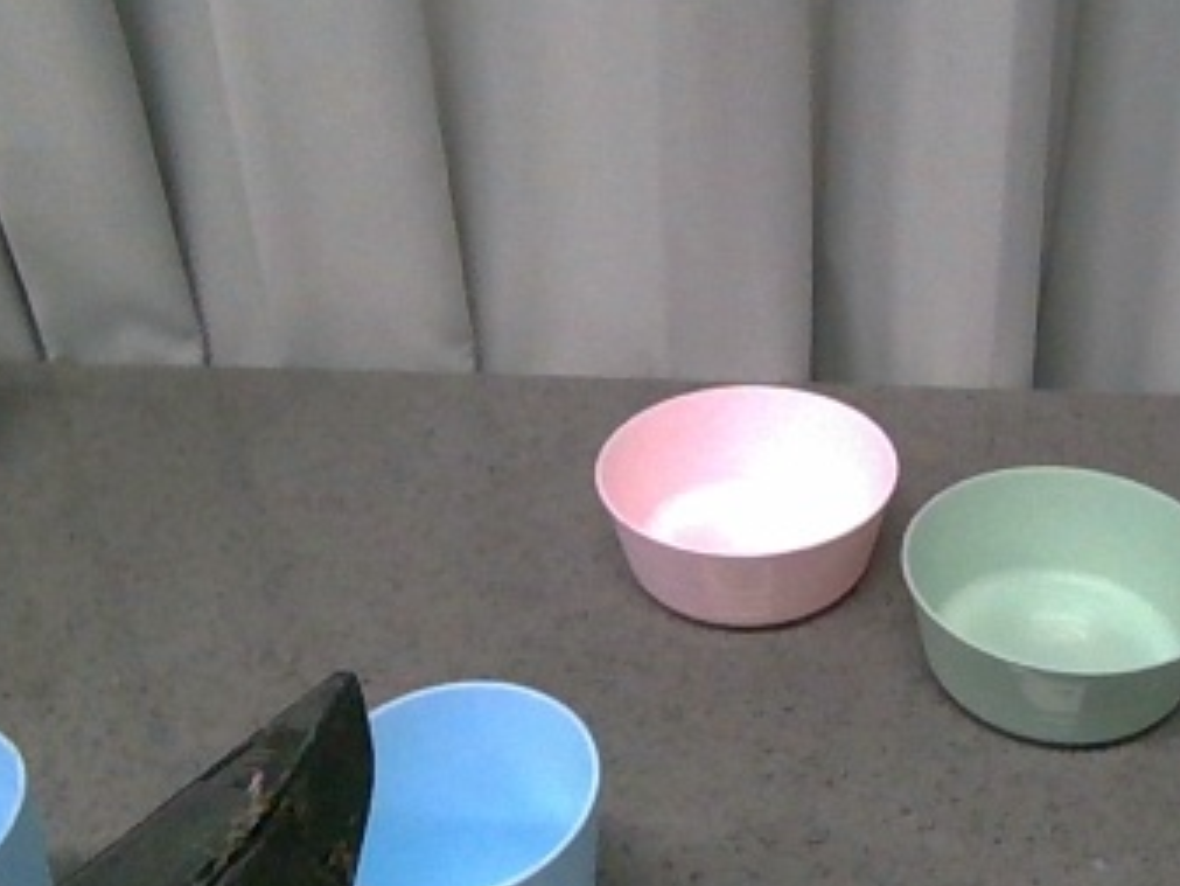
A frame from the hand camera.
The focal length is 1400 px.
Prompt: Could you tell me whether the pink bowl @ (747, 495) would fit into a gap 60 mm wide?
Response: No

